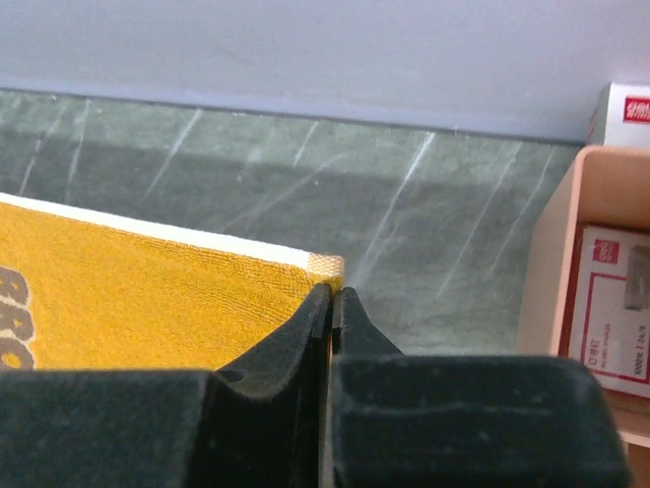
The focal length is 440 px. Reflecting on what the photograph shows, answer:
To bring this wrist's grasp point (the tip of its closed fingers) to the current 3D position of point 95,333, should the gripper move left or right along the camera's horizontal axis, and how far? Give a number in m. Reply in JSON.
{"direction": "left", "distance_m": 0.105}

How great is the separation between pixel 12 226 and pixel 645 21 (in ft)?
0.872

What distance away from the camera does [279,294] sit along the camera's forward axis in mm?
164

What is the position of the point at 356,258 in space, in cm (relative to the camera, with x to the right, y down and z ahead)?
(1.8, 0.8, 23.7)

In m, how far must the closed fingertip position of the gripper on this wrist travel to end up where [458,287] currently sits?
0.094

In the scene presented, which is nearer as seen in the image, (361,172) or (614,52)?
(614,52)

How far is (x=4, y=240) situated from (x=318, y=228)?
0.147 metres

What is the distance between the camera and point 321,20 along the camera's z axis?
7.44 inches

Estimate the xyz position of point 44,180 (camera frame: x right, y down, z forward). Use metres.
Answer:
(-0.193, -0.044, 0.314)

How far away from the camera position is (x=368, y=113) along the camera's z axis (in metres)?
0.252

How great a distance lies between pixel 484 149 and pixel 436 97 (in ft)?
0.125

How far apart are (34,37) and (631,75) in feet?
1.040

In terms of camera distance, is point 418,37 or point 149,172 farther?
point 149,172

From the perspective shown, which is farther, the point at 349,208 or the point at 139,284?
the point at 349,208

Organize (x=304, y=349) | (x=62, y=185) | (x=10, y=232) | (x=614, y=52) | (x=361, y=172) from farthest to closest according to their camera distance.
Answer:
(x=62, y=185), (x=361, y=172), (x=10, y=232), (x=614, y=52), (x=304, y=349)

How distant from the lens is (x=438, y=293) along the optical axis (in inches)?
8.70

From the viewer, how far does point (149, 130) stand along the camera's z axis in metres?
0.296

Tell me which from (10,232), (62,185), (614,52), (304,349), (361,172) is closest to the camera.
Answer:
(304,349)

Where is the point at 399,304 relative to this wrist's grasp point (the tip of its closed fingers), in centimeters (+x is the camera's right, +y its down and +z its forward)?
(3.5, 1.3, 7.6)

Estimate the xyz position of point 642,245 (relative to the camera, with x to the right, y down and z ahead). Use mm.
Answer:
(138, 1, 182)

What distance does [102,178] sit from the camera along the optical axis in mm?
299

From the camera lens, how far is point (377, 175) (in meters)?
0.244

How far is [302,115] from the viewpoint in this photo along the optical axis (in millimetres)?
266

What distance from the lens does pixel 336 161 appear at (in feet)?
0.828

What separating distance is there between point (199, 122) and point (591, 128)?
0.225m

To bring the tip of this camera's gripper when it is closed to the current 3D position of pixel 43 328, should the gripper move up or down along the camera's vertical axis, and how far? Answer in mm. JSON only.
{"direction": "down", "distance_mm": 22}

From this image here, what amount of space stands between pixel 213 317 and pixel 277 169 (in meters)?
0.114
